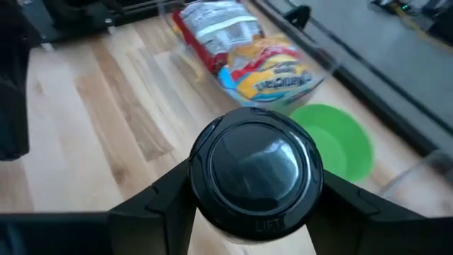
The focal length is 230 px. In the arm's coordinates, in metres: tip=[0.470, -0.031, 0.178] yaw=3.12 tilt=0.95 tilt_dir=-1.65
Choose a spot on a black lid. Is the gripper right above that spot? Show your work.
Black lid: at (256, 170)
Going straight down, the gripper lands at: (248, 167)
Offset right in the picture: about -0.004 m
Offset up in the picture: about -0.015 m
Picture right, in the arm's axes = (cos(yaw), sin(yaw)) = (cos(3.12), sin(3.12)) = (-1.000, 0.022)
Picture up, in the arm's axes = (-sin(yaw), cos(yaw)) = (-0.022, -1.000)
Move = offset right * picture right + offset up * picture up = -0.004 * (-1.000, 0.022) + (-0.015) * (-0.022, -1.000) = (0.004, 0.015) m
Goal = tip + move = (0.470, -0.031) + (0.004, 0.015) = (0.474, -0.016) m
Length of the move = sqrt(0.004^2 + 0.015^2) = 0.016 m
Lined up (within 0.02 m)? 0.016 < 0.02, so yes
